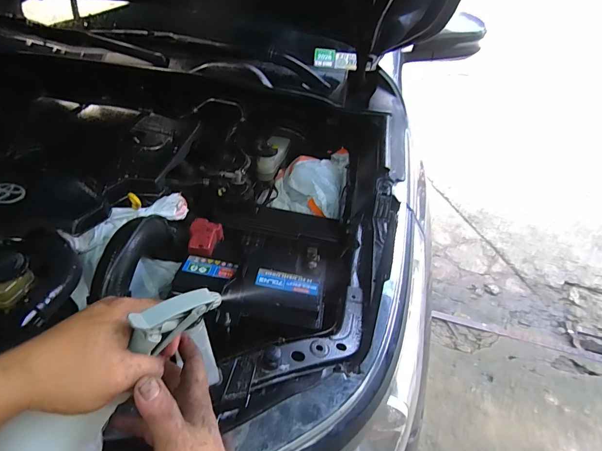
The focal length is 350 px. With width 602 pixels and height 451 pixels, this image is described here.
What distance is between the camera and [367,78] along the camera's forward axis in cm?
101.1

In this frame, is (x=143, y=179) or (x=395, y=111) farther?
(x=395, y=111)

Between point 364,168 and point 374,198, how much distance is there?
128 mm

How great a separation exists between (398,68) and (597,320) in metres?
2.161

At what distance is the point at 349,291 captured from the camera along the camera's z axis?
0.587 meters

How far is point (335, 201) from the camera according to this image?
2.857 feet

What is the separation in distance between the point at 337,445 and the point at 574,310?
256.6 centimetres

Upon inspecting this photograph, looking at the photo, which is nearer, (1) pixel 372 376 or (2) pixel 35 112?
(1) pixel 372 376

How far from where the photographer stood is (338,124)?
102.2 centimetres

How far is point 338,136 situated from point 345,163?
83 millimetres

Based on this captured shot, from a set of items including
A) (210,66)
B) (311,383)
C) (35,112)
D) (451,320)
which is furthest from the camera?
(451,320)

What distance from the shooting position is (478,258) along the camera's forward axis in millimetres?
2639

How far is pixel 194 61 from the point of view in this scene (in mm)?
1070

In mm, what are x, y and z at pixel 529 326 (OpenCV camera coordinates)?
(1316, 594, 2153)

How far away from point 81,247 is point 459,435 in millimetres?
1656

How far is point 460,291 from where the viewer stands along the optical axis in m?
2.365

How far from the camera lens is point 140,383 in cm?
23.6

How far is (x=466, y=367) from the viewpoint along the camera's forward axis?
5.854 feet

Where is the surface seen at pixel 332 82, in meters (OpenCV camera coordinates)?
(0.087, -0.417, 1.043)

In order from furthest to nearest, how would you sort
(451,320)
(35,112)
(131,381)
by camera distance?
(451,320), (35,112), (131,381)

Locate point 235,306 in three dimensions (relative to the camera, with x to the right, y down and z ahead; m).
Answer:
(-0.110, 0.134, 0.564)

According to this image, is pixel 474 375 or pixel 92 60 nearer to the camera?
pixel 92 60

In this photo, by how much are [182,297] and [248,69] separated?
917 millimetres
